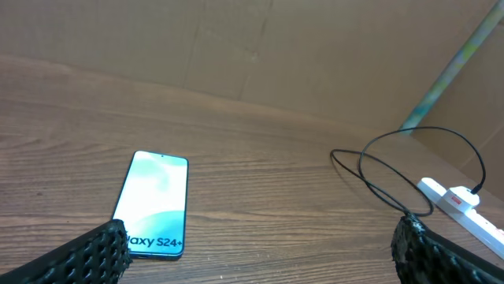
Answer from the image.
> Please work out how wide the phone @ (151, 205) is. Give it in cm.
approx. 7.3 cm
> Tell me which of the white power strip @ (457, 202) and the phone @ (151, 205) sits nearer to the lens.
the phone
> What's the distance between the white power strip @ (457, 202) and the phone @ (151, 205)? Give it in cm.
approx. 58.7 cm
